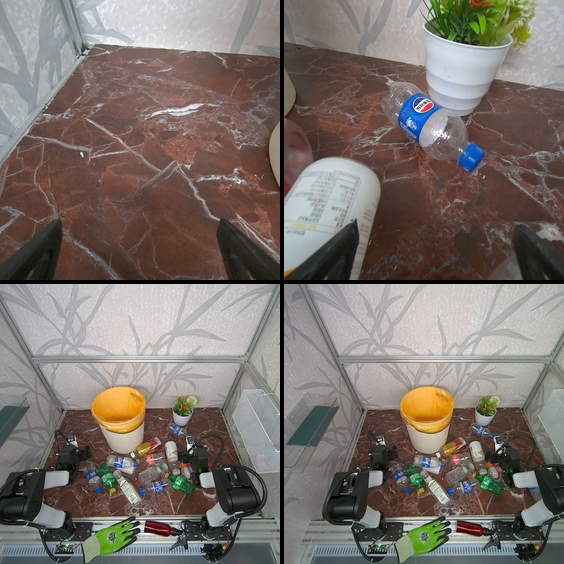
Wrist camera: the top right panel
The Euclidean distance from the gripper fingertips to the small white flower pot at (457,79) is 0.184 m.
